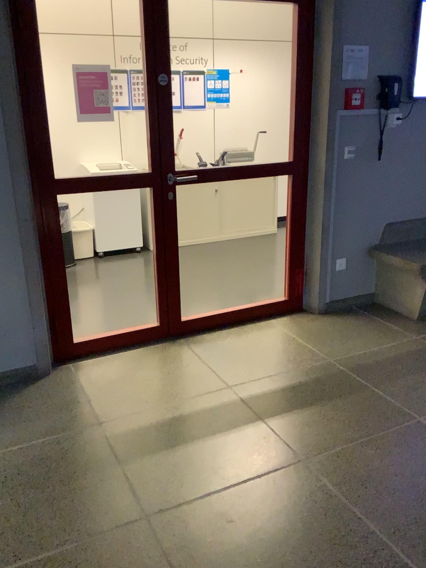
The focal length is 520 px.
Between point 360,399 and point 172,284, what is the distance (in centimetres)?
135

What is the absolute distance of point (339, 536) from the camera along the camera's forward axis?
1.88 metres

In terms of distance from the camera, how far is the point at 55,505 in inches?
79.7

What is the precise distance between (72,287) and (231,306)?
3.80 ft

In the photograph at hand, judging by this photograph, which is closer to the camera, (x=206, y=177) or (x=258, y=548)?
(x=258, y=548)

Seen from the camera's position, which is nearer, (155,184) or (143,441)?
(143,441)

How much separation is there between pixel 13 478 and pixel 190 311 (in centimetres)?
186

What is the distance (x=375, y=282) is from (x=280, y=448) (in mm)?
1992

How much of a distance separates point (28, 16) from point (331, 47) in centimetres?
180

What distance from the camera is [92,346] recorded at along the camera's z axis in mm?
3235

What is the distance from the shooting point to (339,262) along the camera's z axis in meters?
3.81

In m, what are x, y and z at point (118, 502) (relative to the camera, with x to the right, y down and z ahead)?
(-0.37, 0.85, 2.04)

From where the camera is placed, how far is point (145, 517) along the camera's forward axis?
6.45 ft

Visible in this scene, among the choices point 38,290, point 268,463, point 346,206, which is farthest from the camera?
point 346,206

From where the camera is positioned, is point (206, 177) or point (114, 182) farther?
point (206, 177)

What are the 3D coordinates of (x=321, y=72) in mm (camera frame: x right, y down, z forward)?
(695, -1352, 3283)

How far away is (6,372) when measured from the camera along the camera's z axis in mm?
2936

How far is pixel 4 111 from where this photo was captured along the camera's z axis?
257 cm

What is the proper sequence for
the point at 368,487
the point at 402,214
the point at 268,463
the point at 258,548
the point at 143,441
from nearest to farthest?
the point at 258,548 → the point at 368,487 → the point at 268,463 → the point at 143,441 → the point at 402,214

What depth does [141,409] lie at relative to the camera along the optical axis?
104 inches

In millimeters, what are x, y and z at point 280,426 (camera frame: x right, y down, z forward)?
(322, 683, 2503)

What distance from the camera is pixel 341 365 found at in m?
3.07

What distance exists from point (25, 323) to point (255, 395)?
1.34m
